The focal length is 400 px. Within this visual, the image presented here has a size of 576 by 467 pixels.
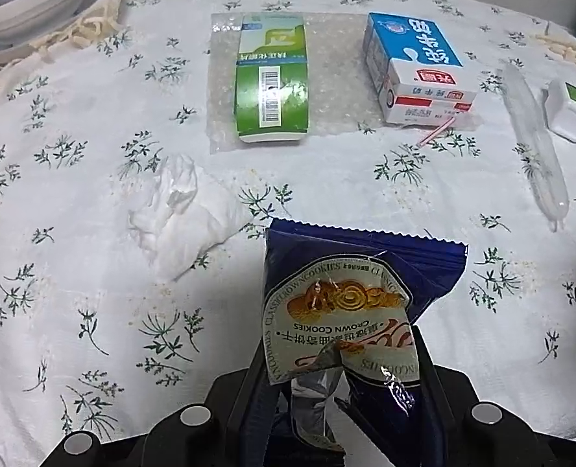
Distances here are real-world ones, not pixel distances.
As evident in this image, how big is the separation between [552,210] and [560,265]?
51 millimetres

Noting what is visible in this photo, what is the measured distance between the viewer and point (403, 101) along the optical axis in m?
0.268

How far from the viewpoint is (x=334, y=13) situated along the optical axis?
39.3 centimetres

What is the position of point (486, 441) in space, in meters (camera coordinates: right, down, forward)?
(0.038, 0.041, 0.064)

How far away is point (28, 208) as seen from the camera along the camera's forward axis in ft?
0.807

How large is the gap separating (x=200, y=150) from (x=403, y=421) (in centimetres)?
23.7

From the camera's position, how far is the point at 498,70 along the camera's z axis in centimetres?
36.5

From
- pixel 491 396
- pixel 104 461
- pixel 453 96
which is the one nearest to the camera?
pixel 104 461

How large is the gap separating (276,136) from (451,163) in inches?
5.19

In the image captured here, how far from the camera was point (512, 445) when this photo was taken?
6.0 cm

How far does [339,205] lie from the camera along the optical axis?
256 millimetres

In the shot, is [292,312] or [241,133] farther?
[241,133]

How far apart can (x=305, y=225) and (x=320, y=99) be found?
205mm

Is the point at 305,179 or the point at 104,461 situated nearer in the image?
the point at 104,461

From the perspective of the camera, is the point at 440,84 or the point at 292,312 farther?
the point at 440,84

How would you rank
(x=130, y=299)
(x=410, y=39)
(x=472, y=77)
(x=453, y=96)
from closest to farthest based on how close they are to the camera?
(x=130, y=299) < (x=453, y=96) < (x=410, y=39) < (x=472, y=77)

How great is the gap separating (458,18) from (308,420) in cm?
51.0

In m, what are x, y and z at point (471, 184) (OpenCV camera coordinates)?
(0.133, -0.037, 0.270)

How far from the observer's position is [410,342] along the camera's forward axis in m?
0.097

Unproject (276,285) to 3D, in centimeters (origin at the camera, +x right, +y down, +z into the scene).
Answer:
(-0.4, 1.5, 11.7)

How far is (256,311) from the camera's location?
215 millimetres

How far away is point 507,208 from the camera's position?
0.857ft

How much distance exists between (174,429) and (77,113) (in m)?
0.312
